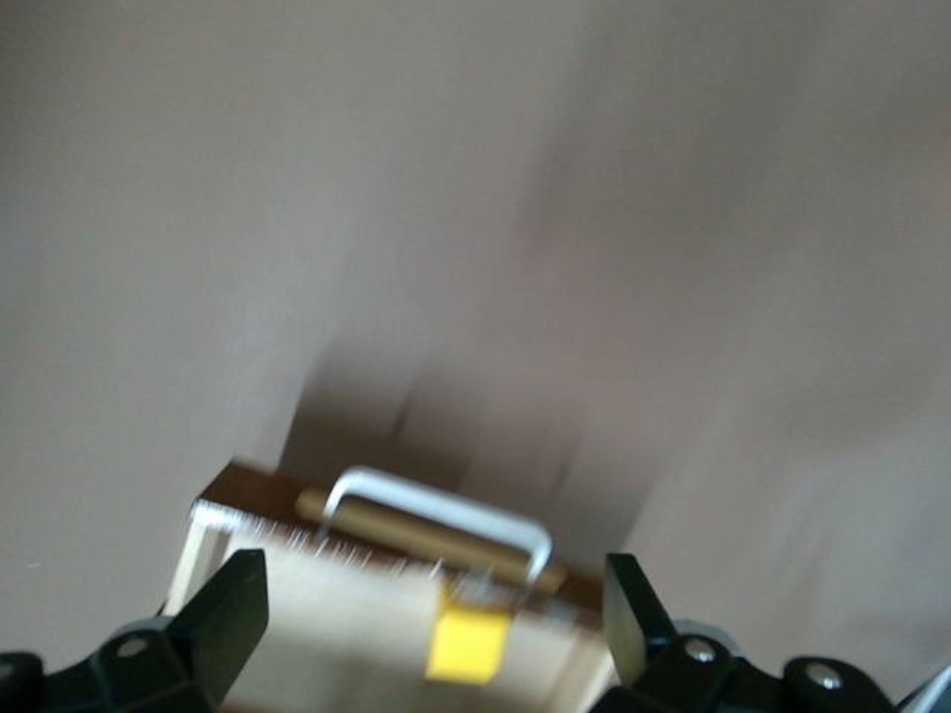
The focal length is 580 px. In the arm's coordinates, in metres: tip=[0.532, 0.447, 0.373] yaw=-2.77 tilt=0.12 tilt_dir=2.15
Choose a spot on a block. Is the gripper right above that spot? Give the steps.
Block: at (468, 648)
Where the gripper would land: (452, 329)
Error right in the picture ≈ 0.007 m
Error up in the picture ≈ -0.213 m
Picture right, in the arm's axes = (cos(yaw), sin(yaw)) = (cos(-2.77), sin(-2.77)) = (-0.932, -0.363)
Picture up, in the arm's axes = (-sin(yaw), cos(yaw)) = (0.363, -0.932)
Move = error right · picture right + error up · picture up = 0.007 · (-0.932, -0.363) + (-0.213) · (0.363, -0.932) = (-0.084, 0.196) m
Goal = tip + move = (0.532, 0.447) + (-0.084, 0.196) = (0.448, 0.643) m
Distance to move = √((-0.084)² + 0.196²) = 0.213 m
Lined up (within 0.02 m)? 0.213 ≥ 0.02, so no
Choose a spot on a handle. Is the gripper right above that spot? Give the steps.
Handle: at (446, 513)
Where the gripper would land: (452, 329)
Error right in the picture ≈ -0.007 m
Error up in the picture ≈ -0.114 m
Picture right, in the arm's axes = (cos(yaw), sin(yaw)) = (cos(-2.77), sin(-2.77)) = (-0.932, -0.363)
Picture up, in the arm's axes = (-sin(yaw), cos(yaw)) = (0.363, -0.932)
Move = error right · picture right + error up · picture up = -0.007 · (-0.932, -0.363) + (-0.114) · (0.363, -0.932) = (-0.035, 0.109) m
Goal = tip + move = (0.532, 0.447) + (-0.035, 0.109) = (0.497, 0.556) m
Distance to move = √((-0.035)² + 0.109²) = 0.114 m
Lined up (within 0.02 m)? 0.114 ≥ 0.02, so no
